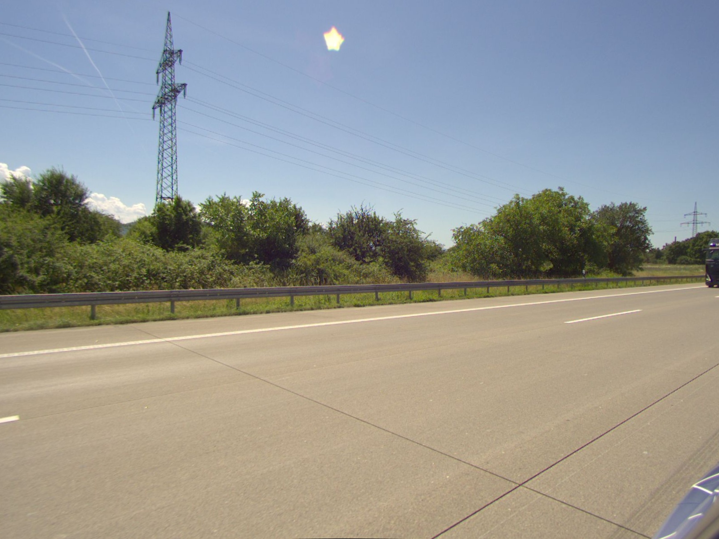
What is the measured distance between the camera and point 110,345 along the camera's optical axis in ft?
26.1

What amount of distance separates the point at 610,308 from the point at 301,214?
64.2 feet

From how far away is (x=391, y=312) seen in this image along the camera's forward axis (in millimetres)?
13707

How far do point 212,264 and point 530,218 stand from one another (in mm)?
31555

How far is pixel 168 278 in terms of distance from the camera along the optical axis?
65.2 feet

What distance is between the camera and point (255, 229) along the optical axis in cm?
2604

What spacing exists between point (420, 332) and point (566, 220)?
3910 cm

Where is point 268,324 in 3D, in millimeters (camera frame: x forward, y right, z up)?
(10830, -2230, -1303)

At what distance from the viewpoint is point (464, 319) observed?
1222 cm

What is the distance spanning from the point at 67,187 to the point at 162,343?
27.5 metres

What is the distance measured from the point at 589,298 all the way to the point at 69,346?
65.5ft

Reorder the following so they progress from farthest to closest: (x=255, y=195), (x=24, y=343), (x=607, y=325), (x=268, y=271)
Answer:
(x=255, y=195) > (x=268, y=271) > (x=607, y=325) > (x=24, y=343)

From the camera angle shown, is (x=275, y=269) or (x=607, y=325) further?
(x=275, y=269)

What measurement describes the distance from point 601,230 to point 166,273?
47.8 metres

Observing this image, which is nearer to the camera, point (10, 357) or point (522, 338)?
point (10, 357)

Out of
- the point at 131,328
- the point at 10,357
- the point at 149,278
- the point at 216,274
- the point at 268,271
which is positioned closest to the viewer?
the point at 10,357

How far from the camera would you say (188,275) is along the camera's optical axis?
67.3 ft

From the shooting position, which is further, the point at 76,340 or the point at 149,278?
the point at 149,278

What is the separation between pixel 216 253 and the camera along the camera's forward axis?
24618 millimetres

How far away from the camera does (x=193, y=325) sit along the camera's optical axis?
1060cm

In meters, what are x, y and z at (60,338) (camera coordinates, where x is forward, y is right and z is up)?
(8.65, -5.88, -1.32)

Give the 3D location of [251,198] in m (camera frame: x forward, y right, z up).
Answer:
(26.57, -6.47, 4.11)

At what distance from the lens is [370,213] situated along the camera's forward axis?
3582cm
